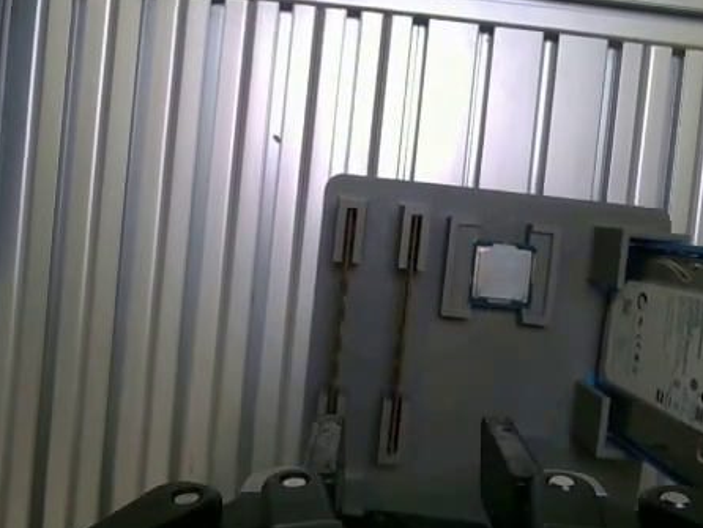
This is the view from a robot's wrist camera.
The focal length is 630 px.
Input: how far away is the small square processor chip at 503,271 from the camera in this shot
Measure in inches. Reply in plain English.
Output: In this image, the depth of the small square processor chip at 503,271 is roughly 13.9 inches.
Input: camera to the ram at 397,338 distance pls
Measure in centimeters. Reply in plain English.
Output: The distance from the camera to the ram at 397,338 is 36.6 centimeters.
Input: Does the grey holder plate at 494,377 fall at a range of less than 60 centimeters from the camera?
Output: Yes
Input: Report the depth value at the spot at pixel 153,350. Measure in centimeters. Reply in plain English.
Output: The range from the camera to the spot at pixel 153,350 is 37.3 centimeters.
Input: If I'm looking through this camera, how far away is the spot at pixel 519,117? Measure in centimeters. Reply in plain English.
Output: Measured from the camera, the spot at pixel 519,117 is 36.4 centimeters away.
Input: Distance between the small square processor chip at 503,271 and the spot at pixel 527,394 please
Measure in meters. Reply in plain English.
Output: A straight line from the small square processor chip at 503,271 to the spot at pixel 527,394 would be 0.077 meters long.
